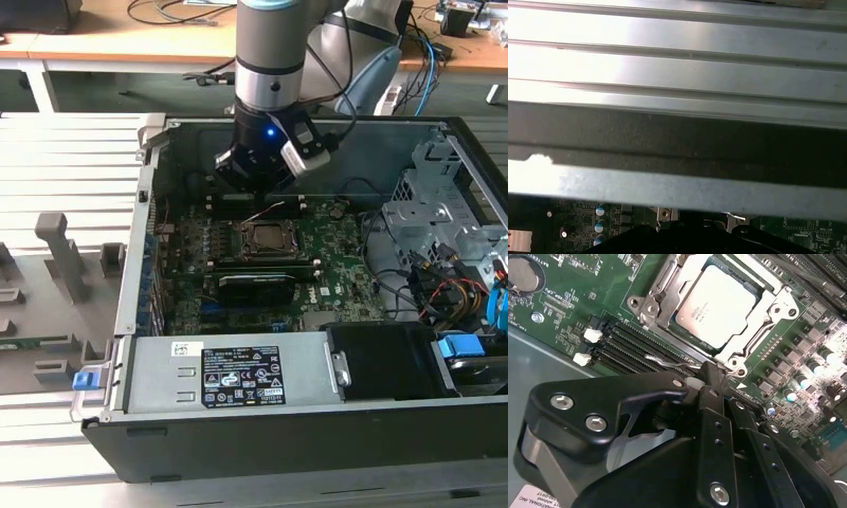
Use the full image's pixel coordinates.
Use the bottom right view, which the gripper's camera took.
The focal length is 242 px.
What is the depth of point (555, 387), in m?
0.075
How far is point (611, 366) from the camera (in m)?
0.187
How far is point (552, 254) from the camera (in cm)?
15.1
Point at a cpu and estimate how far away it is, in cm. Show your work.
Position in the image: (711, 305)
Endpoints: (698, 338), (736, 281)
Apparent span = √((736 − 698)² + (338 − 281)²) = 69 px
Actual span ≈ 4.4 cm
Depth = focal length × actual span ÷ apparent span = 242 × 4.4 ÷ 69 = 15.4 cm
